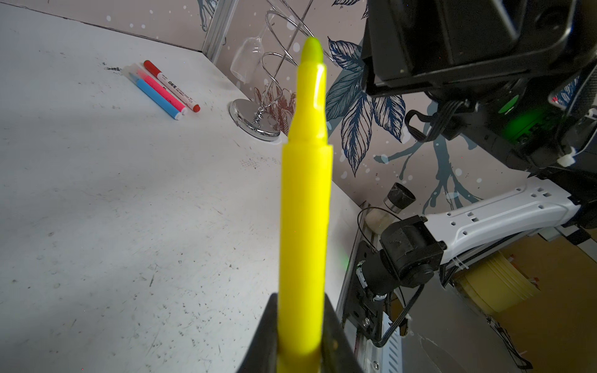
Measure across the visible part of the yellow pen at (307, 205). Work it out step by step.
Actual size ≈ 1.4 cm
Edges: (281, 204), (328, 206)
Size in pixels = sqrt((328 - 281)^2 + (206 - 204)^2) = 47 px
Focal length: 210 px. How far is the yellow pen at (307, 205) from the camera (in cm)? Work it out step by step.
Distance from the camera = focal length * actual size / size in pixels = 210 * 1.4 / 47 = 6.3 cm
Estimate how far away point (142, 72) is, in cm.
41.0
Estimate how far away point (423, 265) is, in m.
0.307
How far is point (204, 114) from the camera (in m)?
0.469
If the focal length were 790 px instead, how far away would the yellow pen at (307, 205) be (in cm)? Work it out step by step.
Distance from the camera = focal length * actual size / size in pixels = 790 * 1.4 / 47 = 23.5 cm
